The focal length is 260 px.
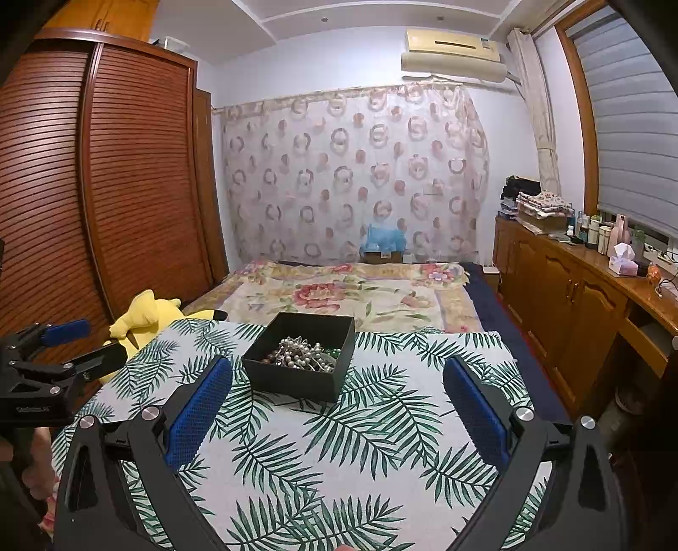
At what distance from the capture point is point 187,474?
0.203 metres

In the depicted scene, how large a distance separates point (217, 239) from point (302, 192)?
93.1 centimetres

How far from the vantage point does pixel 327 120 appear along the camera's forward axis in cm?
184.5

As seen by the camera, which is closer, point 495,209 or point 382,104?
point 382,104

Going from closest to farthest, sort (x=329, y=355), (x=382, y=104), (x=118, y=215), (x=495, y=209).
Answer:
(x=329, y=355)
(x=118, y=215)
(x=382, y=104)
(x=495, y=209)

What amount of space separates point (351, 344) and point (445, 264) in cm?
128.2

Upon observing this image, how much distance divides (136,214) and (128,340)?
1.970 ft

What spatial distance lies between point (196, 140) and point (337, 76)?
1333 millimetres

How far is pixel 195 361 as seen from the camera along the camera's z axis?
1.309 ft

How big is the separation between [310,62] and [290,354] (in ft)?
8.018

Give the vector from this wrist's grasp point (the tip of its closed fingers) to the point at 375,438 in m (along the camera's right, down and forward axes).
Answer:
(0.041, 0.137, 0.129)

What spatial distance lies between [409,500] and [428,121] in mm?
2257

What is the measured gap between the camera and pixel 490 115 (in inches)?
61.20

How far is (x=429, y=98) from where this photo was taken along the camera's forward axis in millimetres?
1623

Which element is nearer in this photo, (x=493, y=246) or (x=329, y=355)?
(x=329, y=355)

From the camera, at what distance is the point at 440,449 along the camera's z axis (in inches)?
9.04

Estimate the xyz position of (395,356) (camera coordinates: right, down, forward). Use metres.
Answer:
(0.090, 0.109, 0.388)

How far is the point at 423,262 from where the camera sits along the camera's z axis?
214.9 cm

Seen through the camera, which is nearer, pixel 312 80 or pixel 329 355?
pixel 329 355

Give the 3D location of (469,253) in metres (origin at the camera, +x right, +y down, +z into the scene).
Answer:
(1.126, -0.276, 2.030)

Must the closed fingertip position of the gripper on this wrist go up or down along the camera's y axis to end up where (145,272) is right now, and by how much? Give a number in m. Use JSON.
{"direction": "up", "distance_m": 0.098}

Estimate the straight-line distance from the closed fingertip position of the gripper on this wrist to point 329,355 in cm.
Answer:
24.5

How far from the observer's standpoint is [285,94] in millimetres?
1812

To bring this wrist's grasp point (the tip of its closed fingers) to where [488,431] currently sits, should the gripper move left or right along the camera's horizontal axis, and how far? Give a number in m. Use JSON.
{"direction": "right", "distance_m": 0.049}

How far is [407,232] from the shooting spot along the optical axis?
2.108 metres

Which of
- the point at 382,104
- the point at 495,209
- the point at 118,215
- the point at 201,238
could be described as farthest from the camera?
the point at 495,209

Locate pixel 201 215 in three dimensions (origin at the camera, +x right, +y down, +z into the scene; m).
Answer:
(-0.790, -0.411, 1.333)
